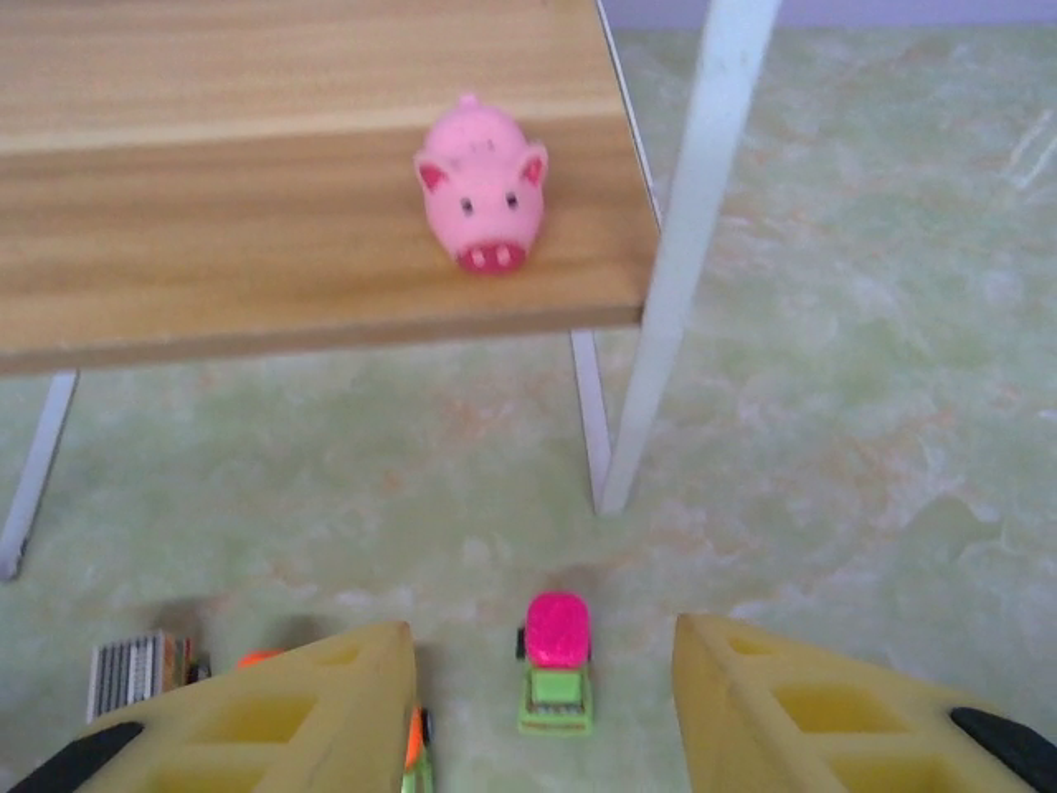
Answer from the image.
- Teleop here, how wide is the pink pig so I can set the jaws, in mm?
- 40 millimetres
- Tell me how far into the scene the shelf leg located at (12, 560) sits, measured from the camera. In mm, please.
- 296 millimetres
